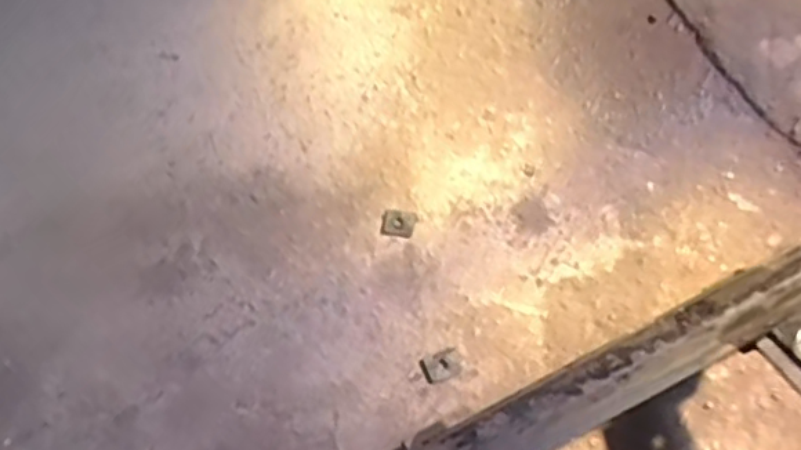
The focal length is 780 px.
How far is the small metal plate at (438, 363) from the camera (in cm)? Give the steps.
Edges: (423, 373), (461, 358)
Real size: about 4.4 cm
Apparent size = sqrt((461 - 423)^2 + (373 - 358)^2) = 41 px
Depth = focal length * real size / apparent size = 780 * 4.4 / 41 = 83.7 cm
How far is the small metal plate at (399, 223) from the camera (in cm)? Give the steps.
Edges: (382, 216), (416, 222)
Real size: about 4.1 cm
Apparent size = sqrt((416 - 382)^2 + (222 - 216)^2) = 35 px
Depth = focal length * real size / apparent size = 780 * 4.1 / 35 = 91.4 cm
